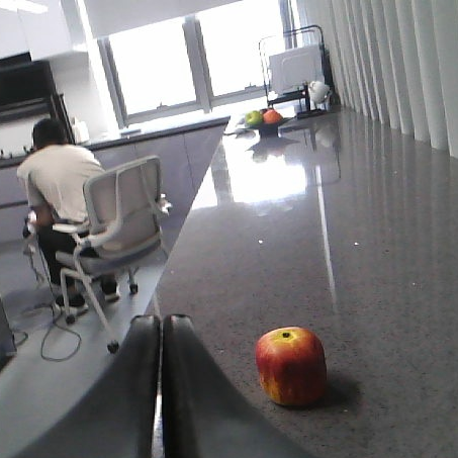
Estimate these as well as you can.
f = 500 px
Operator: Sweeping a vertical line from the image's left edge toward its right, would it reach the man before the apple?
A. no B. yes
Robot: B
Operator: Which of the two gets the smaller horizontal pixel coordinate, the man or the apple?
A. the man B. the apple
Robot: A
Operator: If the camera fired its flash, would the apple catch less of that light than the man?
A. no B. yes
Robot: A
